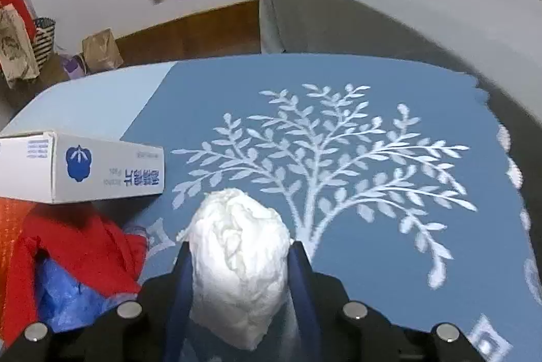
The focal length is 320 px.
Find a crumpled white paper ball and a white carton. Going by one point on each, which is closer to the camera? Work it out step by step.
Crumpled white paper ball: pixel (238, 269), depth ≈ 10.0 cm
White carton: pixel (70, 172), depth ≈ 12.1 cm
Compare the depths: 10.0 < 12.1
Answer: crumpled white paper ball
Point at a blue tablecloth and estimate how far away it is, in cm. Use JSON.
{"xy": [370, 249], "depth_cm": 15.1}
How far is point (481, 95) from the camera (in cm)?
22.2
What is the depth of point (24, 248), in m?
0.120
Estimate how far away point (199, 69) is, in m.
0.328
